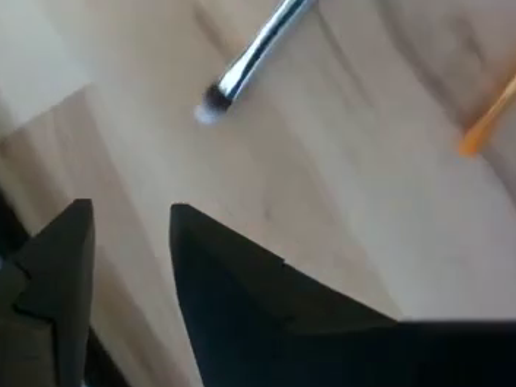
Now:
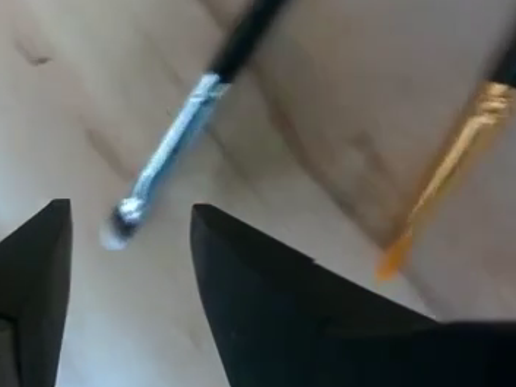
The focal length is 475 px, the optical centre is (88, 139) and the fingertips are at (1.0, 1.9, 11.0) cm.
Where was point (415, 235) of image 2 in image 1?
[498, 119]
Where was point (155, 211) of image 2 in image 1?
[252, 91]
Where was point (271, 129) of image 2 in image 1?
[374, 13]
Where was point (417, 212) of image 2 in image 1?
[506, 96]
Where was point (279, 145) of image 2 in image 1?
[380, 29]
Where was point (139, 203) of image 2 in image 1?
[239, 80]
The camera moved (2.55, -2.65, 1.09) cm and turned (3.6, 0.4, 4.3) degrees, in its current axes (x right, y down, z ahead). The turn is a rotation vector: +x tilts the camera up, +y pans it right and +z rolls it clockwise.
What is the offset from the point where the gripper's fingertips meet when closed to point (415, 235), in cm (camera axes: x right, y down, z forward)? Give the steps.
Match in image 1: (498, 119)
Lens distortion: small
With the camera's turn undone = (498, 119) rotated by (-3.6, -0.4, -4.3) degrees = (490, 119)
Parallax in y = 119 - 235 = -116 px
Pixels from centre = 119 - 139 = -20 px
Depth = (focal length * move down - pixels from centre * move ahead) / parallax = (475 * (-2.65) - (-20) * 1.09) / (-116) = (-1258.75 - (-21.8)) / (-116) = -1236.95 / (-116) = 10.7 cm
Right of the camera = (x - centre x) * depth / focal length = (415 - 88) * 10.7 / 475 = 7.4 cm
Down from the camera = (y - centre y) * depth / focal length = (235 - 139) * 10.7 / 475 = 2.2 cm
From the fingertips = (right, down, depth) - fingertips = (7.4, 2.2, 10.7) - (1.0, 1.9, 11.0) = (6.4, 0.3, -0.3) cm
Is that point where the fingertips would close? no
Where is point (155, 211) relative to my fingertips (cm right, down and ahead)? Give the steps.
Match in image 1: (252, 91)
Lens distortion: small
With the camera's turn undone = (252, 91) rotated by (-3.6, -0.4, -4.3) degrees = (245, 109)
Parallax in y = 109 - 211 = -102 px
Pixels from centre = 109 - 139 = -30 px
Depth = (focal length * move down - pixels from centre * move ahead) / parallax = (475 * (-2.65) - (-30) * 1.09) / (-102) = (-1258.75 - (-32.7)) / (-102) = -1226.05 / (-102) = 12.0 cm
Right of the camera = (x - centre x) * depth / focal length = (155 - 88) * 12.0 / 475 = 1.7 cm
Down from the camera = (y - centre y) * depth / focal length = (211 - 139) * 12.0 / 475 = 1.8 cm
From the fingertips = (right, down, depth) - fingertips = (1.7, 1.8, 12.0) - (1.0, 1.9, 11.0) = (0.7, -0.1, 1.0) cm
Is that point where the fingertips would close? maybe
